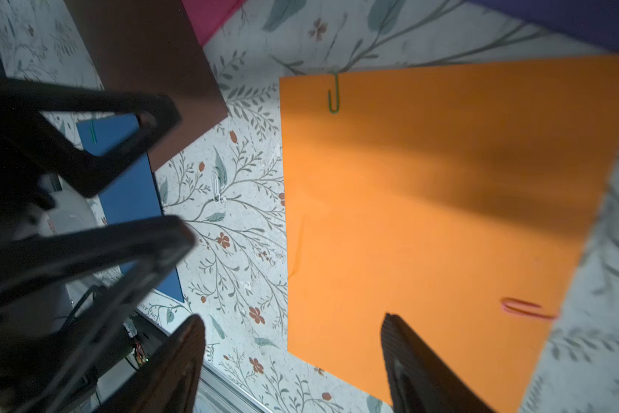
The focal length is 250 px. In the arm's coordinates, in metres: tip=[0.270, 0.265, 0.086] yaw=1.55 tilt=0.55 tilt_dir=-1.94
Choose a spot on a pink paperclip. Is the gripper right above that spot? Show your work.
Pink paperclip: pixel (525, 309)
Spot straight below the gripper: (359, 240)
Offset right in the picture ~ 0.086 m
Offset up in the picture ~ -0.014 m
Picture right, in the arm's axes = (cos(yaw), sin(yaw)) = (cos(1.55), sin(1.55)) = (0.021, 1.000)
Picture up, in the arm's axes = (-sin(yaw), cos(yaw)) = (-1.000, 0.021)
Move = offset right * picture right + offset up * picture up = 0.086 * (0.021, 1.000) + (-0.014) * (-1.000, 0.021) = (0.016, 0.086) m
Target = tip + move = (0.270, 0.265) + (0.016, 0.086) = (0.286, 0.351) m
Length of the move = sqrt(0.016**2 + 0.086**2) = 0.087 m
Lined up (within 0.02 m)? 0.087 >= 0.02, so no
